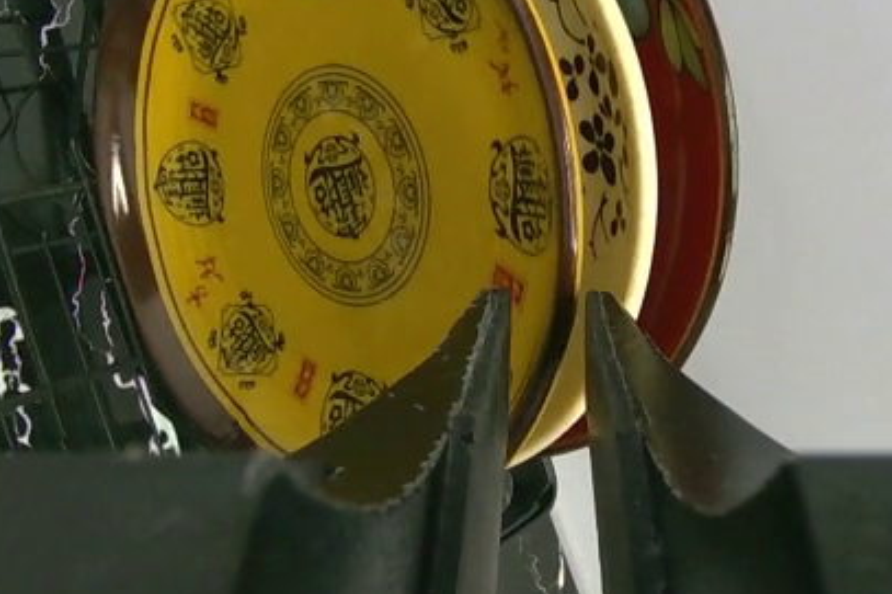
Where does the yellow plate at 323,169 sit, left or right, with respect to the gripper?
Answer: left
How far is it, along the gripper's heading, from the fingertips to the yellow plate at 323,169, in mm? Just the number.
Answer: 52
